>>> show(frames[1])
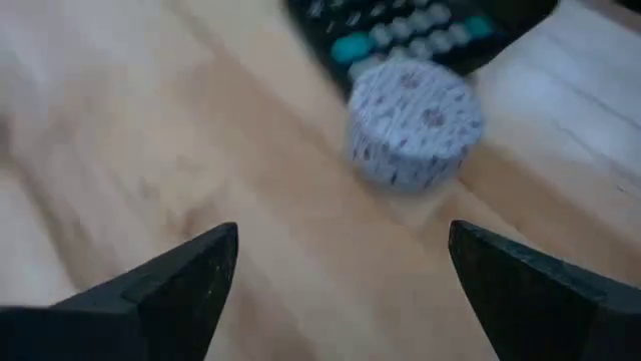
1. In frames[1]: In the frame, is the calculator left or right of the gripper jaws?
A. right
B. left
A.
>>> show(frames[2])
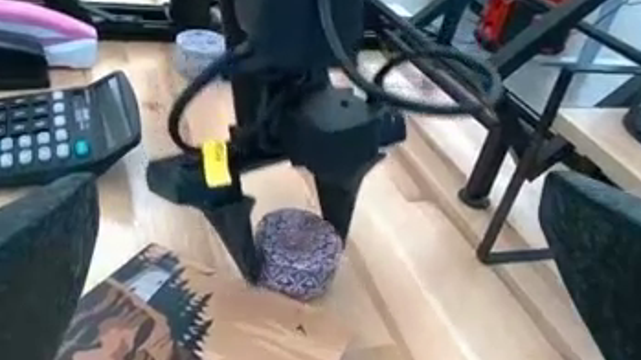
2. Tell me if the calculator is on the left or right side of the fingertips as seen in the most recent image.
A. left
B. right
A.
